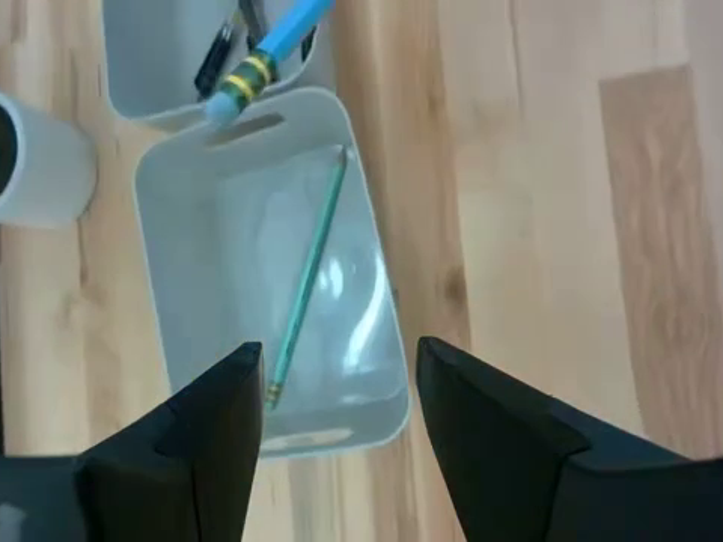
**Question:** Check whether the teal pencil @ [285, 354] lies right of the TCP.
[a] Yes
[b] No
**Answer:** b

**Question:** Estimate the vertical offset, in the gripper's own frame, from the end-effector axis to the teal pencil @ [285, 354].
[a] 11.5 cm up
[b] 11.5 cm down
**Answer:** b

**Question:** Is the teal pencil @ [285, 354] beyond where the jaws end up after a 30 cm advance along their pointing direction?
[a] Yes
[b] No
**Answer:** b

